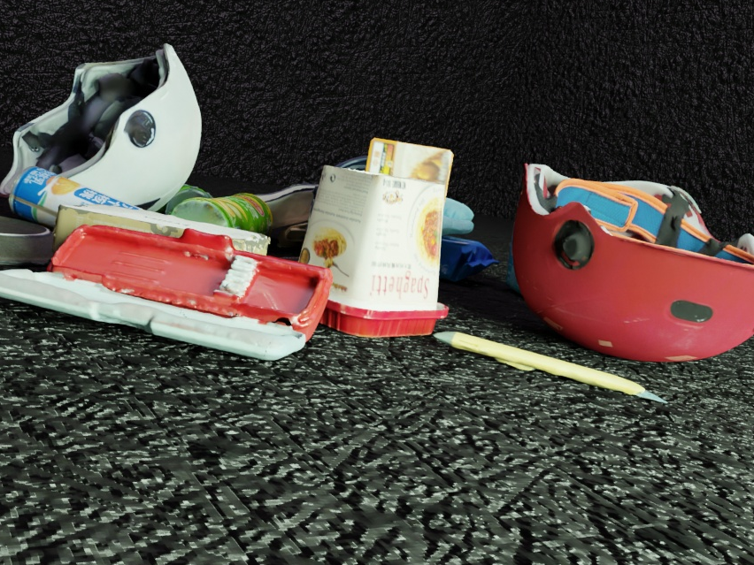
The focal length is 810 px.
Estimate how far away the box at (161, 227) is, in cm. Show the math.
Edges: (53, 231), (266, 235)
True size ≈ 17.8 cm
Size in the image = √((266 − 53)² + (235 − 231)²) = 213 px
Depth = focal length × true size / size in the image = 810 × 17.8 / 213 = 67.7 cm
